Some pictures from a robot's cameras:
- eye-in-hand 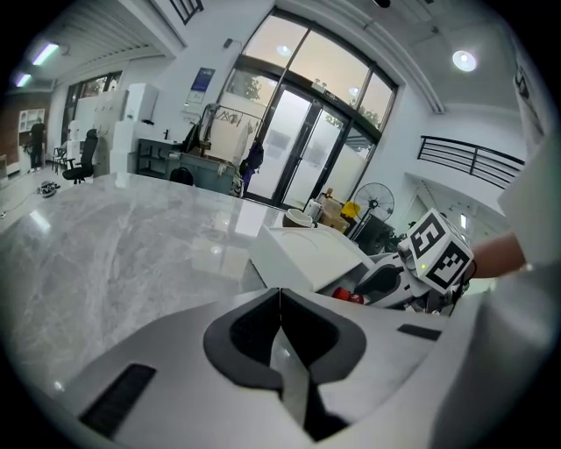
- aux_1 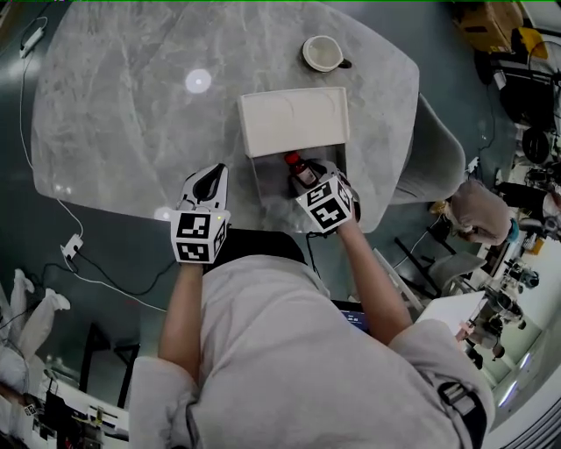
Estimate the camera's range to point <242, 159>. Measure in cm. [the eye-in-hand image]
215 centimetres.
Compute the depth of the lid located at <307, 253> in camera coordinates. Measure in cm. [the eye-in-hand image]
22 centimetres.
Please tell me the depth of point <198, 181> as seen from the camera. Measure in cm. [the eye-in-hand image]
183 centimetres.
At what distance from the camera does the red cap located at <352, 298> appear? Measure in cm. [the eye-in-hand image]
20 centimetres.
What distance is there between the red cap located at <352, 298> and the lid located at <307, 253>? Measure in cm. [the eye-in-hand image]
12 centimetres.
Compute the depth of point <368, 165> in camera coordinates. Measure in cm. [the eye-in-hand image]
279 centimetres.
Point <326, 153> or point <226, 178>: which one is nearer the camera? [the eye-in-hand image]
Point <226, 178>.
